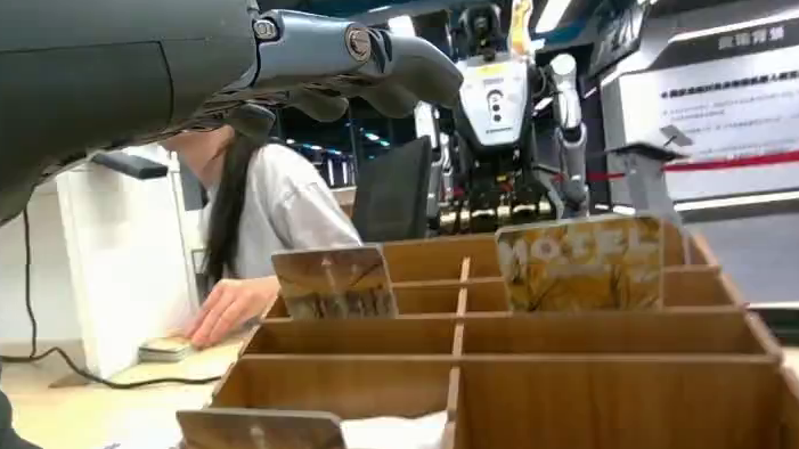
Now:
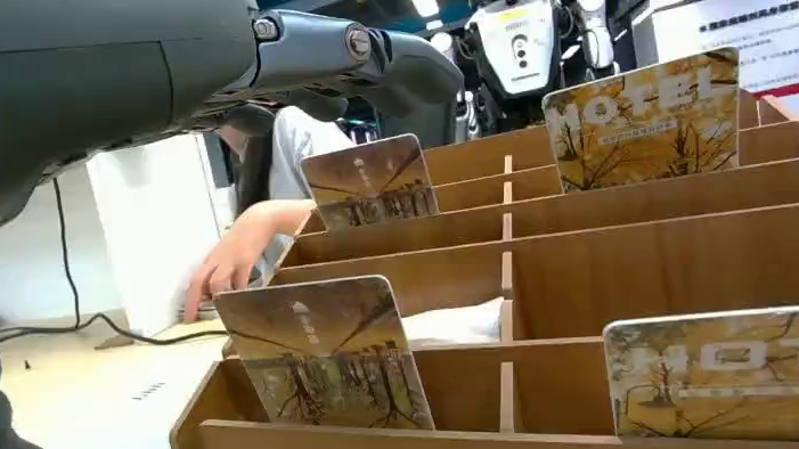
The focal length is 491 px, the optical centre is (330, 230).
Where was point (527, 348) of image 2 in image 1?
out of view
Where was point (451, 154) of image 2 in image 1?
[413, 250]
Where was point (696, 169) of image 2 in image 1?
[627, 306]
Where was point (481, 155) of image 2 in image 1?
[441, 254]
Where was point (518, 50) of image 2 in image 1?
[492, 104]
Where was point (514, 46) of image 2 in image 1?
[490, 100]
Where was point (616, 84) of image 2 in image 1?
[559, 231]
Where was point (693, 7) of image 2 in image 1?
[656, 74]
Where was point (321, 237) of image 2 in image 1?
[286, 326]
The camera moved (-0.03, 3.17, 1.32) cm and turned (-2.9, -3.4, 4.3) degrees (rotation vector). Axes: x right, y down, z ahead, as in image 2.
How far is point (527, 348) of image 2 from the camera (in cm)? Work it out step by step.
Same point in image 1: out of view, so can't triangulate
Estimated depth ≈ 13.2 cm
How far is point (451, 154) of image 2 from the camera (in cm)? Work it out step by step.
Same point in image 1: (413, 250)
Lens distortion: small
Without the rotation = (413, 250) rotated by (2.9, 3.4, -4.3) degrees = (444, 218)
Disparity in y = 218 - 154 = 64 px
Pixels from centre = 218 - 230 = -12 px
Depth = (focal length · move down - pixels from centre · move ahead) / disparity = (491 · 3.17 - (-12) · 1.32) / 64 = (1556.47 - (-15.84)) / 64 = 1572.31 / 64 = 24.6 cm
